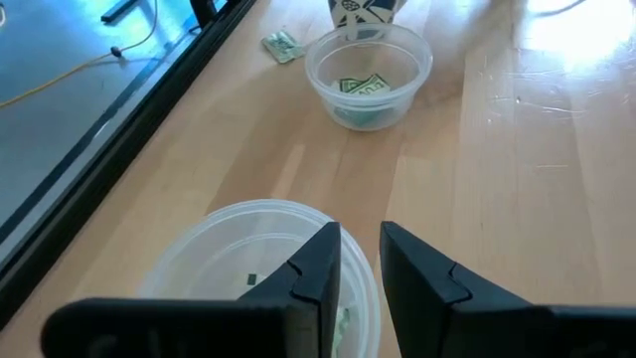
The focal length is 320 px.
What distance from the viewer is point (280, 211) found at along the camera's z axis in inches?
6.34

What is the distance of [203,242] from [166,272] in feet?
0.070

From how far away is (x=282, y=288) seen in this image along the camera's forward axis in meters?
0.063

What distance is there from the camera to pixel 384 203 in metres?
0.251

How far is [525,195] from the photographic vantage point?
0.243 m

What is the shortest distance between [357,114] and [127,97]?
6.126 ft

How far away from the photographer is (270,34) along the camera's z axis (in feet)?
1.332

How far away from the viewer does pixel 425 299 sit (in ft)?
0.213

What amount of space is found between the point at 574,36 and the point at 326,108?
288 millimetres

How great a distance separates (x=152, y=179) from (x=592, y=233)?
0.350 meters

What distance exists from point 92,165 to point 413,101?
0.300m

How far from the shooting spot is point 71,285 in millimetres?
237

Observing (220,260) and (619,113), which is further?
(619,113)

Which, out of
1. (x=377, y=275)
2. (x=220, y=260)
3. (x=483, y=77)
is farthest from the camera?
(x=483, y=77)

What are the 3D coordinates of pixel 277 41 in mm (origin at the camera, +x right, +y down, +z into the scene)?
(-52, -171, 390)

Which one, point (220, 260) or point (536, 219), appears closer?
point (220, 260)

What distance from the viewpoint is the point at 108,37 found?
213.6 cm

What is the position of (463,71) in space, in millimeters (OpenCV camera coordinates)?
(147, -115, 330)

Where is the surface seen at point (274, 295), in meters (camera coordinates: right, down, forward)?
(-0.009, 0.021, 0.060)

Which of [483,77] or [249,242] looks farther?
[483,77]

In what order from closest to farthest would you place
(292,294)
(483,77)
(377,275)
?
1. (292,294)
2. (377,275)
3. (483,77)

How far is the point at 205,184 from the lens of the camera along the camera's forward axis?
0.279 m

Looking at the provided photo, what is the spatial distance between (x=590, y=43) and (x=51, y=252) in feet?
1.776
